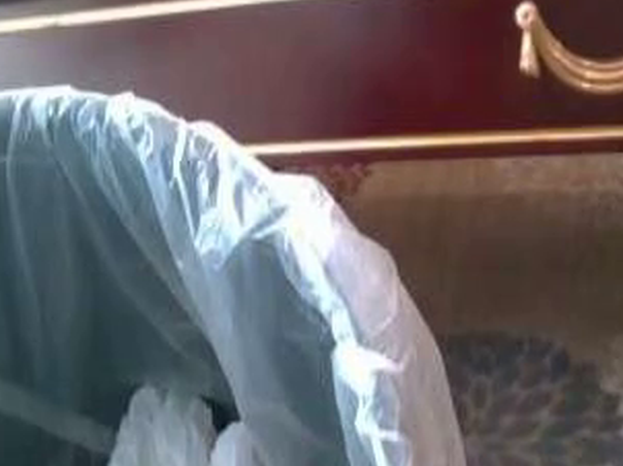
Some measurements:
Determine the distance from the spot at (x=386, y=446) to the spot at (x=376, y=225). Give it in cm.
~97.8 cm.
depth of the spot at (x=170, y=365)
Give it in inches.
~11.1 in.
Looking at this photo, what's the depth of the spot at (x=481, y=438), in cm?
~73.1 cm.
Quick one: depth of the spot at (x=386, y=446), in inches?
~6.9 in.
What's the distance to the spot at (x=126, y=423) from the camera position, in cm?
~29.3 cm.
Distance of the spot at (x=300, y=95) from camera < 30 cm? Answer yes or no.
No.
